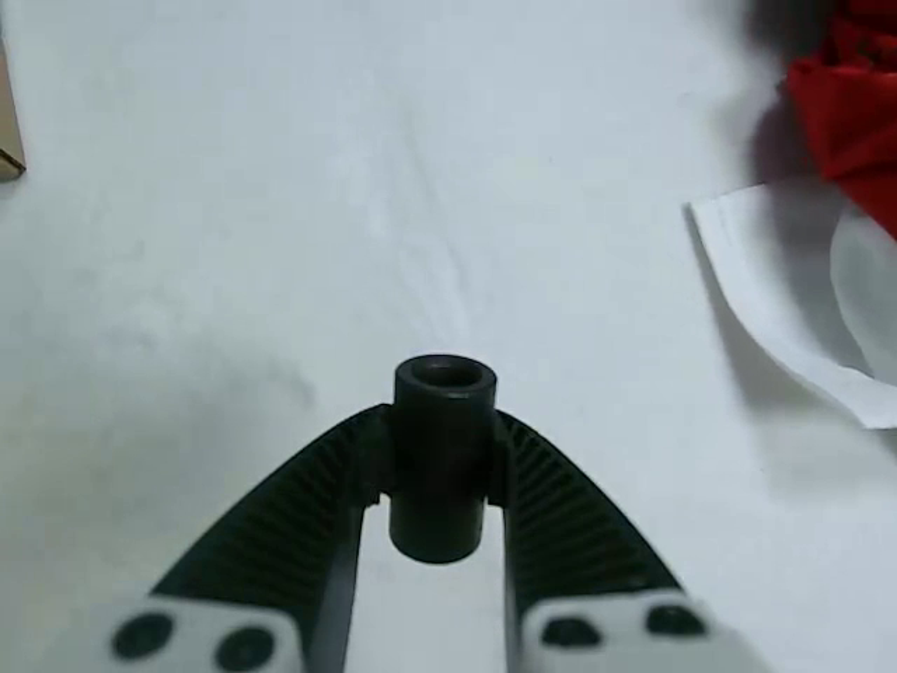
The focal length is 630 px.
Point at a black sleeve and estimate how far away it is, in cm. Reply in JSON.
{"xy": [442, 447], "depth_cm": 12.8}
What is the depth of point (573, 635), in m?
0.076
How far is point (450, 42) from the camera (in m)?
0.273
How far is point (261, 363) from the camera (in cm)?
24.3
